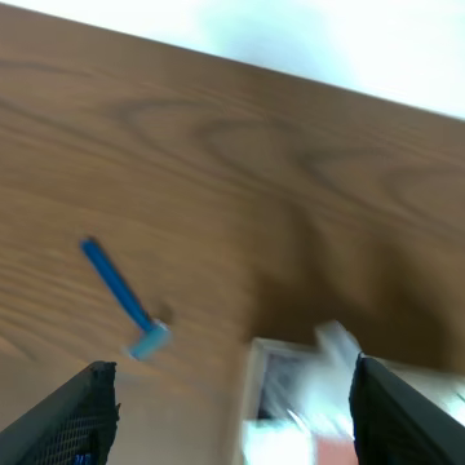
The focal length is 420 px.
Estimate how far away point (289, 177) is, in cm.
43.5
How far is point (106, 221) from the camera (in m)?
0.40
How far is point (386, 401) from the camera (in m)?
0.07
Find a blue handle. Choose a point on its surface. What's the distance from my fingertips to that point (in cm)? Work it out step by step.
Where the fingertips would meet: at (221, 381), depth: about 9.5 cm
Blue handle: at (91, 249), depth: about 38.8 cm
Forward = object depth - fingertip depth = 38.8 - 9.5 = 29.3 cm
Right of the fingertips: about -12.3 cm
Down from the fingertips: about -1.8 cm
Total distance = sqrt(forward^2 + right^2 + down^2) = sqrt(29.3^2 + (-12.3)^2 + (-1.8)^2) = 31.8 cm
